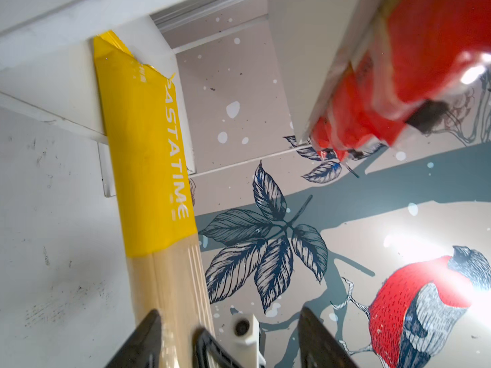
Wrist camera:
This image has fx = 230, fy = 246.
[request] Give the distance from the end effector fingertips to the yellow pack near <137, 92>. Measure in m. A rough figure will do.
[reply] 0.16 metres
